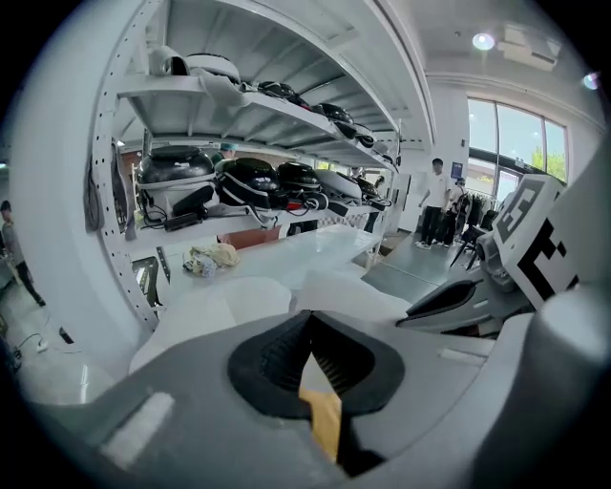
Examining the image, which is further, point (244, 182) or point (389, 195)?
point (389, 195)

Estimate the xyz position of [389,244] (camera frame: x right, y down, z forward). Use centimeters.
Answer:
(155.2, 3.7, 249.5)

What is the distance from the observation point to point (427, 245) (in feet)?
7.97

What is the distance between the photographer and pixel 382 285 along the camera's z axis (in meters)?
1.29

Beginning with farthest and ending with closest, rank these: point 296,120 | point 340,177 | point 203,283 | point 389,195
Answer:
point 389,195 → point 340,177 → point 203,283 → point 296,120

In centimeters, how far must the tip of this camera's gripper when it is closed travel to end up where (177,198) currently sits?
44.1

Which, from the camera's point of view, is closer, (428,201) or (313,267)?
(313,267)

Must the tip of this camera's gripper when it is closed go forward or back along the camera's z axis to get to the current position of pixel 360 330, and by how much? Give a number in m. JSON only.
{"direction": "back", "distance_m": 0.039}

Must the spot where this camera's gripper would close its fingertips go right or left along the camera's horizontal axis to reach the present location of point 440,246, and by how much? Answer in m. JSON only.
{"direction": "right", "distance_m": 2.824}

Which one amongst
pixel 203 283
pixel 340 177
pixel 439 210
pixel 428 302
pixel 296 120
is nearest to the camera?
pixel 428 302

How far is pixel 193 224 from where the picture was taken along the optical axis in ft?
1.11

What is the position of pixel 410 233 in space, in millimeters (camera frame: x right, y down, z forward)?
(2582, -236, 3144)

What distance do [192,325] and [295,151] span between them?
124.1 cm

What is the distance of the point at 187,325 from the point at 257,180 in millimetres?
536

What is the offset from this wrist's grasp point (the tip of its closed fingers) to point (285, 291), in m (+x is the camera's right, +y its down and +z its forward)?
(-0.090, 0.136, 0.429)

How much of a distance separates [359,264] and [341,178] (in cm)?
125.9

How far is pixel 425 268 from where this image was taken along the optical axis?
1.61 m

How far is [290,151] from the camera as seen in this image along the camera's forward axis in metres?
1.02

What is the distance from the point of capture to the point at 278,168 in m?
0.80

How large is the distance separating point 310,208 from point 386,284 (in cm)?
117.7

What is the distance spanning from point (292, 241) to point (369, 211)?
713mm

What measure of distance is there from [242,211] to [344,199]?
2.203 ft

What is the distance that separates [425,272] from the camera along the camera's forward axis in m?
1.52

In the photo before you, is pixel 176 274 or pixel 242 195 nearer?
pixel 242 195

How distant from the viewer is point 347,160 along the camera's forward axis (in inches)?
48.36

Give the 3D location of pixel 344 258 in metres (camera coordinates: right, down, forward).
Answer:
(0.276, 0.115, 1.057)

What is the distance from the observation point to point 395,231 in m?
3.44
